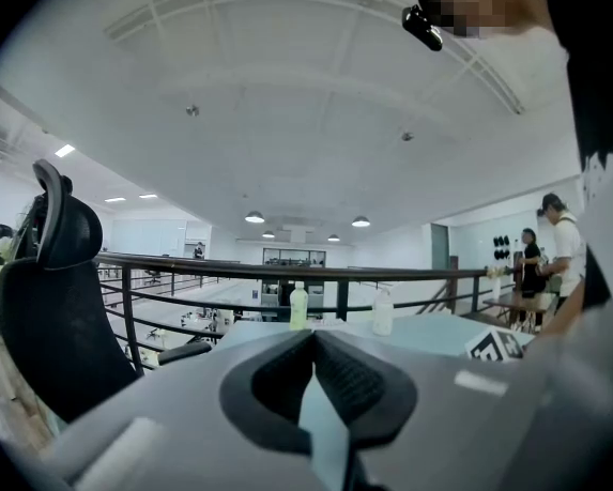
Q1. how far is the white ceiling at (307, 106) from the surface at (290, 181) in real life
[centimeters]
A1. 228.7 centimeters

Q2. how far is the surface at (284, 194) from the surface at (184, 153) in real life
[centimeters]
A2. 304.2 centimeters

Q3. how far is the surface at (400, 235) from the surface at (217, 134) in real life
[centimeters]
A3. 589.7 centimeters

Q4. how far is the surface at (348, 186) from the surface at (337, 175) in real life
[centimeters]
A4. 56.2 centimeters

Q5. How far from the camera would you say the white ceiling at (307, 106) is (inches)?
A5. 87.5 inches

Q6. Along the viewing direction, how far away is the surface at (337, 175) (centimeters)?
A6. 404.3 centimeters

